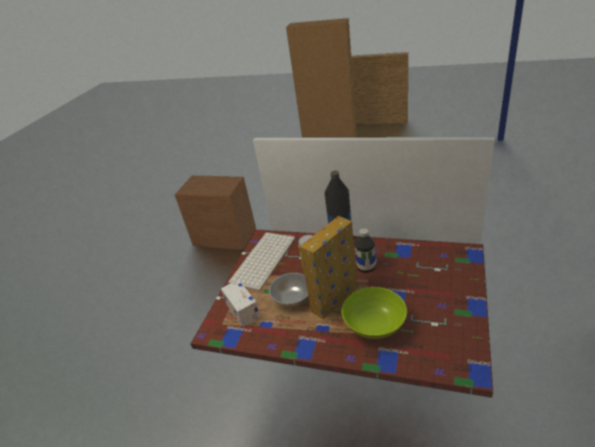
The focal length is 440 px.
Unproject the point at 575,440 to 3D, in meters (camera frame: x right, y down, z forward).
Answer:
(1.042, 0.809, 1.641)

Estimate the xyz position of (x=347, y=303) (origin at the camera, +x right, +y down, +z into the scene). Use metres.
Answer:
(0.155, 0.248, 1.369)

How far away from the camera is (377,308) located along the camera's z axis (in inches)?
54.61

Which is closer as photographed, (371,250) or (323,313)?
(323,313)

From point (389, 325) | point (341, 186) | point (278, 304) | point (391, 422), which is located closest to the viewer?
point (389, 325)

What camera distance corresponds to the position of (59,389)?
7.086ft

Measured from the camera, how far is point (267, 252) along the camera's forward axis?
5.502ft

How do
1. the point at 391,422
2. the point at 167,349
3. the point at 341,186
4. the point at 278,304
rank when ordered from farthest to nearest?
the point at 167,349, the point at 391,422, the point at 341,186, the point at 278,304

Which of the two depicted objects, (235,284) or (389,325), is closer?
(389,325)

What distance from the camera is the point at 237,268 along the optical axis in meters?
1.653

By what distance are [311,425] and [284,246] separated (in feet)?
2.539

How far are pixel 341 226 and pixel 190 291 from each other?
5.103ft

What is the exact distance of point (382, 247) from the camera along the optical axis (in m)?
1.636

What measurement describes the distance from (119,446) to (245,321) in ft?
3.246

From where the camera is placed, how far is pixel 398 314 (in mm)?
1338

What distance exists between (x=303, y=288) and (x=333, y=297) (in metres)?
0.144

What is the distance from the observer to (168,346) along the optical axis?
7.491ft

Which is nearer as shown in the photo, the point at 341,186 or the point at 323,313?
the point at 323,313

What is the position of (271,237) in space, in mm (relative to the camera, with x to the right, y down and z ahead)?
(-102, 54, 1755)

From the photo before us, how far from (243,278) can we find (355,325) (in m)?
0.458

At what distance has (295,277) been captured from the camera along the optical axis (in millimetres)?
1515

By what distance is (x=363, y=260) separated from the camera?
59.13 inches

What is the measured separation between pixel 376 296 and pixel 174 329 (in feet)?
4.551
